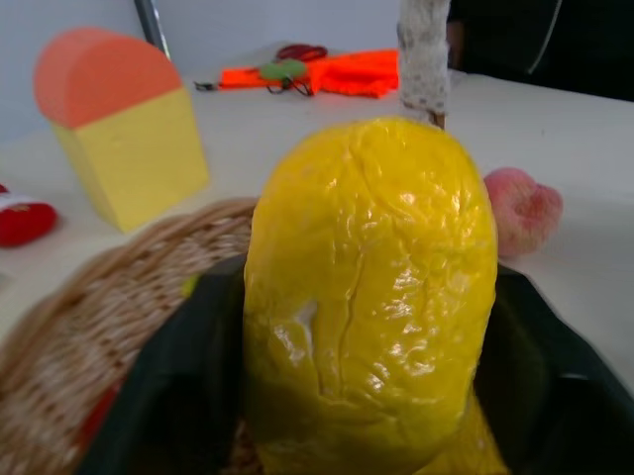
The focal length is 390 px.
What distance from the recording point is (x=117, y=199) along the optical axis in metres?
0.334

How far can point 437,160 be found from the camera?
0.068m

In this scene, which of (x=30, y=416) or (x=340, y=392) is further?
(x=30, y=416)

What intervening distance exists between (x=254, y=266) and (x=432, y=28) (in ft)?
0.331

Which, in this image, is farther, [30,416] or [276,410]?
[30,416]

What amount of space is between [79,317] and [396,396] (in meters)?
0.162

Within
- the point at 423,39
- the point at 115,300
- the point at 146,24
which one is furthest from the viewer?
the point at 146,24

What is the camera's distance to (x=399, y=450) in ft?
0.205

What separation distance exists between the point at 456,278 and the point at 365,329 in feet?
0.057

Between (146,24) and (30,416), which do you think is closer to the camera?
(30,416)

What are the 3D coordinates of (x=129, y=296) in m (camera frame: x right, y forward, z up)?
(-0.092, 0.192, -0.028)

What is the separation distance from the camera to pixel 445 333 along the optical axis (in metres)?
0.063

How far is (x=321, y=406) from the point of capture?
6.2 centimetres

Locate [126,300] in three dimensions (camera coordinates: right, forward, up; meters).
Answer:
(-0.093, 0.191, -0.030)

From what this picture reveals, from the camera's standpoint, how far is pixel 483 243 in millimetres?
67

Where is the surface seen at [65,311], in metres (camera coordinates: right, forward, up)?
(-0.107, 0.165, -0.031)

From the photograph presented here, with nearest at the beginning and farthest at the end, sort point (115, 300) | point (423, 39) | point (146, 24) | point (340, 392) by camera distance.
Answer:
1. point (340, 392)
2. point (423, 39)
3. point (115, 300)
4. point (146, 24)

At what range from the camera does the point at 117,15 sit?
802 mm

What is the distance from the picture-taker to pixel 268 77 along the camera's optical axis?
0.609 meters

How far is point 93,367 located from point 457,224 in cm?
17.9

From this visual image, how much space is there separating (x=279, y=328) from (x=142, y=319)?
15.7 cm

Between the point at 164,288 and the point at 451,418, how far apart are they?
170mm

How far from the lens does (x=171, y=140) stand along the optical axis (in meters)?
0.350
